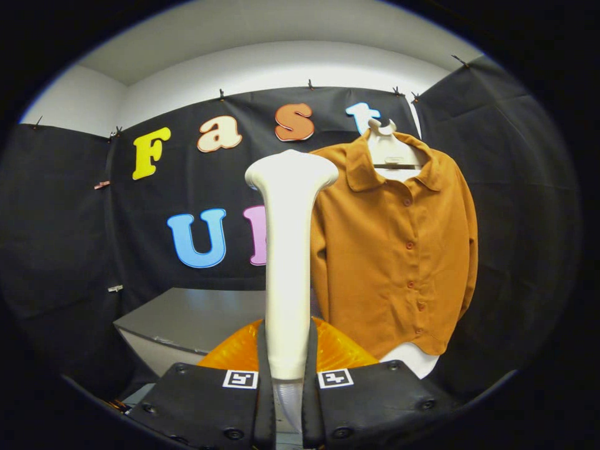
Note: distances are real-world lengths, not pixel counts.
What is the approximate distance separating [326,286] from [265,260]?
61.6 cm

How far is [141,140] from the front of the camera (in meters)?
0.839

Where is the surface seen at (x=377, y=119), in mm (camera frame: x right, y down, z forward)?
(460, -706, 985)

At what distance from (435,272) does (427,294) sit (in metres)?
0.064

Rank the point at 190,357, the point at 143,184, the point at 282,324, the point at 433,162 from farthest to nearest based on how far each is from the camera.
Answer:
the point at 143,184 → the point at 433,162 → the point at 190,357 → the point at 282,324

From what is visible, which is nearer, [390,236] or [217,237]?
[390,236]

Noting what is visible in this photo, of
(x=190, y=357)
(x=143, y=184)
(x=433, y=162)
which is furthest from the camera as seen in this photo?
(x=143, y=184)

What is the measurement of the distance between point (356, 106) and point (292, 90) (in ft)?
1.276

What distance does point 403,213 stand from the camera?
1.325ft

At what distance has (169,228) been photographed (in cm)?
91.9

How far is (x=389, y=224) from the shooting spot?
0.411 metres

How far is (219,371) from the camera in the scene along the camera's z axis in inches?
2.31

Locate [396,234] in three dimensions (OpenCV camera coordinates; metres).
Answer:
(0.210, 0.022, 0.409)

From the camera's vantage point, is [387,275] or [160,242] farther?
[160,242]

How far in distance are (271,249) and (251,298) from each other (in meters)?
0.490

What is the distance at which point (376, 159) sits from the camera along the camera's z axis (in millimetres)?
419

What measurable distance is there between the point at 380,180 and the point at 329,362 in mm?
390

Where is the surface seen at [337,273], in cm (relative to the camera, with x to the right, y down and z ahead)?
(8.0, 11.5, 41.1)

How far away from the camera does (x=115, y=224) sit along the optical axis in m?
0.833

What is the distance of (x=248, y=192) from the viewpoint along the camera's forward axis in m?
0.965

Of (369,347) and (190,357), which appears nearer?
(190,357)

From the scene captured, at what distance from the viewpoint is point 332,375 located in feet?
0.197

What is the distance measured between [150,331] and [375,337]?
1.819 ft
